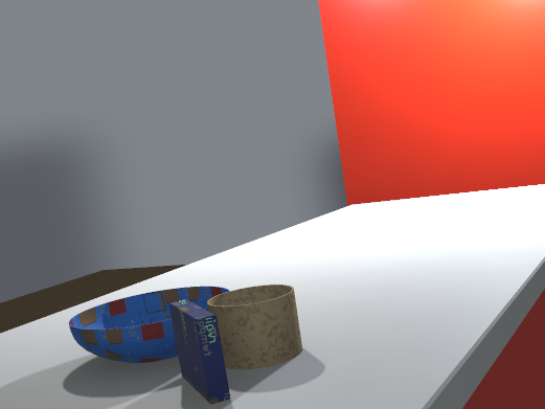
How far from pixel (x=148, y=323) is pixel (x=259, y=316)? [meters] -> 0.09
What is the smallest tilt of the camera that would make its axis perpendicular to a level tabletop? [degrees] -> 86
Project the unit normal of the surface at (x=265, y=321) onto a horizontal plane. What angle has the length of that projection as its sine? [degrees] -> 90
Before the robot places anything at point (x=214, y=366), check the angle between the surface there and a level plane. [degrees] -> 90
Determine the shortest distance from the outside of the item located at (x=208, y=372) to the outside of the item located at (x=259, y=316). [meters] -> 0.02
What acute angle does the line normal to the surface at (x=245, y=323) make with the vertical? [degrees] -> 89
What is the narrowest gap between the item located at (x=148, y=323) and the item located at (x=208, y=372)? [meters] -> 0.02
